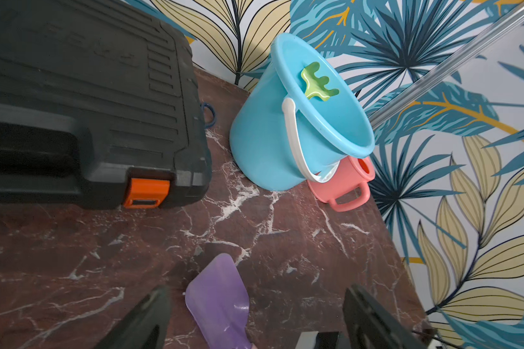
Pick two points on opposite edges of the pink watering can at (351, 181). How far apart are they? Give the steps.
Actual size ≈ 13.1 cm
Edge pixels: (322, 201), (373, 168)
Size in pixels = √((373 - 322)² + (201 - 168)²) = 61 px
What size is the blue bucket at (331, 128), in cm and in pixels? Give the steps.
Actual size ≈ 24.9 cm
Edge pixels: (233, 155), (344, 81)
Size in pixels = √((344 - 233)² + (155 - 81)²) = 133 px
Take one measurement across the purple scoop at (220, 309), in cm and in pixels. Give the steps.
Actual size ≈ 6.5 cm
Edge pixels: (196, 321), (248, 297)
Size in pixels = √((248 - 196)² + (321 - 297)²) = 57 px
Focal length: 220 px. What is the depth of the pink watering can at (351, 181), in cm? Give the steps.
Depth = focal length × actual size / size in pixels = 220 × 13.1 / 61 = 47.2 cm
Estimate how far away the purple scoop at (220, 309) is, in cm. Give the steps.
Depth = focal length × actual size / size in pixels = 220 × 6.5 / 57 = 25.1 cm
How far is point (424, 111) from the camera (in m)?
0.694
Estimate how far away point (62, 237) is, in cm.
20.8
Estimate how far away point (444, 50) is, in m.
0.618
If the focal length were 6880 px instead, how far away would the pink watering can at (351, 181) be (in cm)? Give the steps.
Depth = focal length × actual size / size in pixels = 6880 × 13.1 / 61 = 1477.5 cm
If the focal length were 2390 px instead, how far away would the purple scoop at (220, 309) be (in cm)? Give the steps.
Depth = focal length × actual size / size in pixels = 2390 × 6.5 / 57 = 272.5 cm
